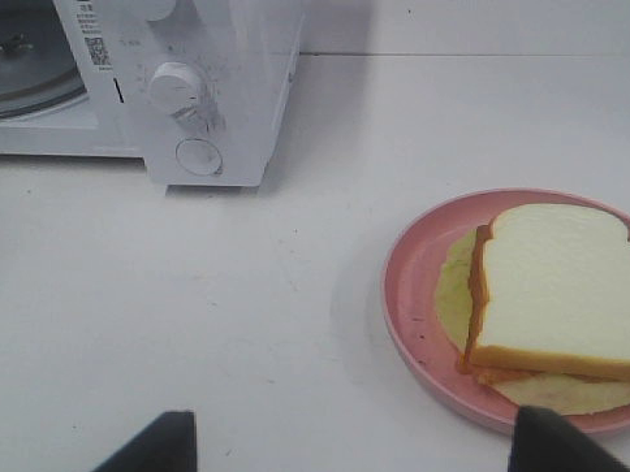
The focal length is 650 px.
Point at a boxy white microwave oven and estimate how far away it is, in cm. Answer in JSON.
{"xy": [172, 83], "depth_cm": 44.8}
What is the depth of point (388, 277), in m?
0.448
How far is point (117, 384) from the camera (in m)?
0.428
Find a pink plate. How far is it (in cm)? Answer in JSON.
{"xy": [418, 254], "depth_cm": 47.5}
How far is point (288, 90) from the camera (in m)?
0.629
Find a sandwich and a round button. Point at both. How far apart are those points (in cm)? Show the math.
Sandwich: pixel (544, 302), depth ~ 39.7 cm
Round button: pixel (201, 159), depth ~ 51.5 cm
Difference in the image plane ~ 26.1 cm
Depth difference = 51.5 - 39.7 = 11.8 cm
Distance = sqrt(difference in the image plane**2 + depth difference**2) = sqrt(26.1**2 + 11.8**2) = 28.6 cm
